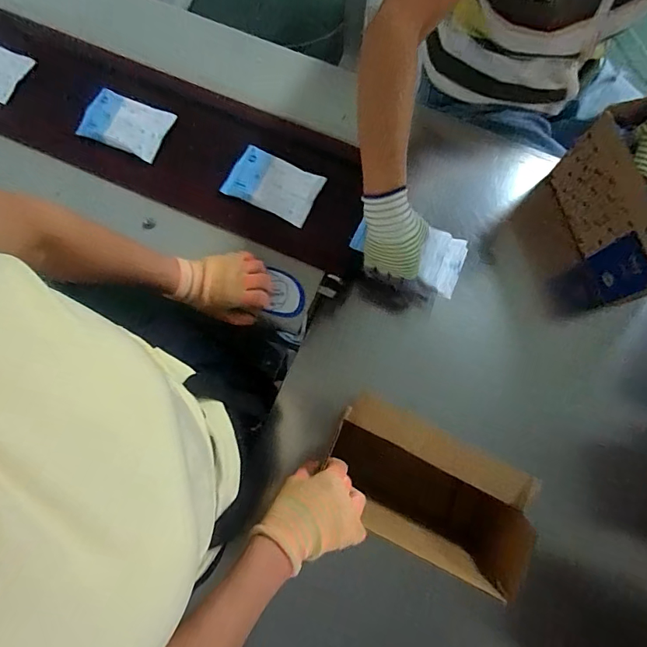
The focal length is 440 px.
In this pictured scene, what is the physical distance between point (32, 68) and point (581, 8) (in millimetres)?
818

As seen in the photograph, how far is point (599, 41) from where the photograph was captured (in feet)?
2.305

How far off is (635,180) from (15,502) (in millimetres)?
743

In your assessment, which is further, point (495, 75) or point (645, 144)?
point (495, 75)

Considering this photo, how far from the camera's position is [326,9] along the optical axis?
4.046 feet

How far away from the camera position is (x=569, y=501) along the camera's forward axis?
2.675 ft

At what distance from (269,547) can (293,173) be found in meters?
0.494

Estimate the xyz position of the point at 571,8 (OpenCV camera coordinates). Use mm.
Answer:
(339, -431, 610)

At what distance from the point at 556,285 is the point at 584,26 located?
1.244 feet

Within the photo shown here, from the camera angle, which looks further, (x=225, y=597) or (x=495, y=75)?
(x=495, y=75)

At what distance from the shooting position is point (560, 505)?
2.752 ft

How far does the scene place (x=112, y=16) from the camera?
0.755 m

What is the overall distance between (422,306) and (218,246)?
0.362 metres

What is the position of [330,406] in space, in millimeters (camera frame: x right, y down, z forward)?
(13, 144, 775)

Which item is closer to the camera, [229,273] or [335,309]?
[229,273]

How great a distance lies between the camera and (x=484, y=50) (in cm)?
72.5

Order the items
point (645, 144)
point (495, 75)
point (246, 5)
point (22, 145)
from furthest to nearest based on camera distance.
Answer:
1. point (246, 5)
2. point (495, 75)
3. point (22, 145)
4. point (645, 144)

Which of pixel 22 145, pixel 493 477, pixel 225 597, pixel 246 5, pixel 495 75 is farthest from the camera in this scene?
pixel 246 5

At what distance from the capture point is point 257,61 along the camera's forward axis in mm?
719

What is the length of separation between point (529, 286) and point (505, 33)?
15.61 inches

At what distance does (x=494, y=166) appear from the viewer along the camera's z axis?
0.780 metres

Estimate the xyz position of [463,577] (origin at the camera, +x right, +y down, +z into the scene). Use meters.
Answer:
(0.153, 0.279, 0.489)

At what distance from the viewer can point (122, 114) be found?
2.208 feet
